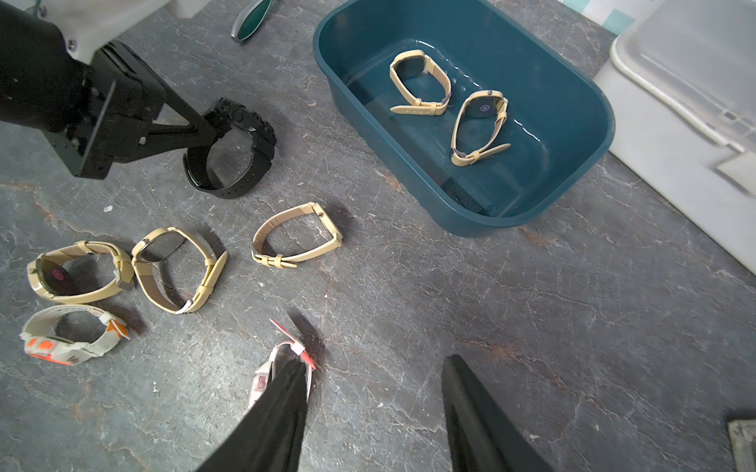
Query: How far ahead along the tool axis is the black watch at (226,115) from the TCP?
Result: 18.6 cm
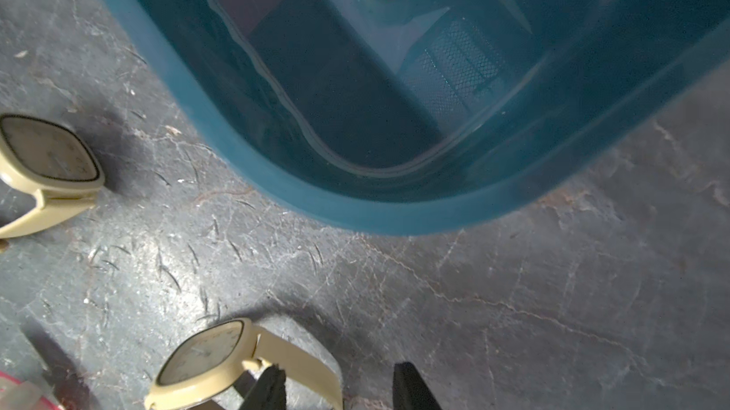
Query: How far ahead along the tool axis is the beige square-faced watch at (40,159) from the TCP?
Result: 4.0 cm
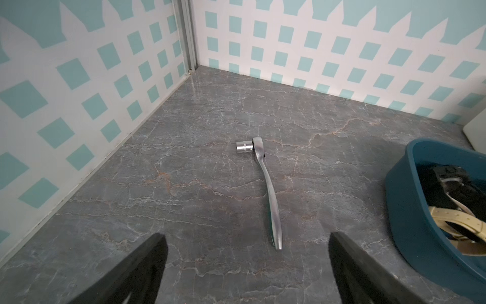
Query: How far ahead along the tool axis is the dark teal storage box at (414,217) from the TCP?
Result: 6.6 cm
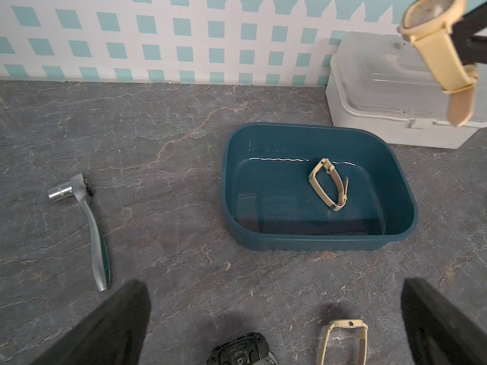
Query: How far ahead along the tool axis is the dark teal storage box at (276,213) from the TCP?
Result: 22.9 cm
